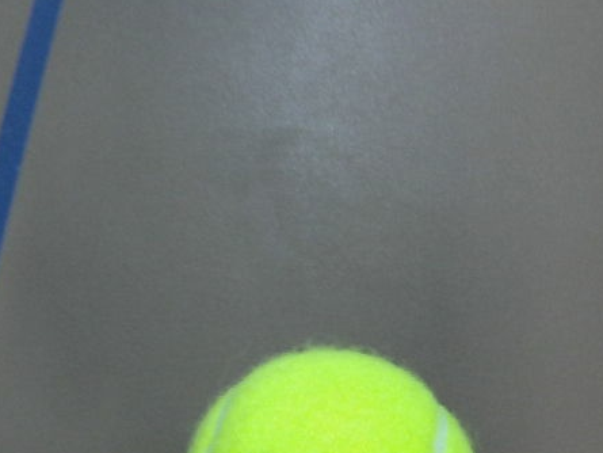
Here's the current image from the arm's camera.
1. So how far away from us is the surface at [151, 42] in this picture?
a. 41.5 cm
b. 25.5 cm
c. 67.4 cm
b. 25.5 cm
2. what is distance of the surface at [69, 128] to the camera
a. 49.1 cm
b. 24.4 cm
b. 24.4 cm
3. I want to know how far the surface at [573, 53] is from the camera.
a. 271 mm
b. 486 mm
a. 271 mm
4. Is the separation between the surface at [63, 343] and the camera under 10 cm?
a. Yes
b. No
b. No
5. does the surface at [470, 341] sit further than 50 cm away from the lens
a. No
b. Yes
a. No
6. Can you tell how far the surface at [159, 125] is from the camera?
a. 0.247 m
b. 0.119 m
a. 0.247 m
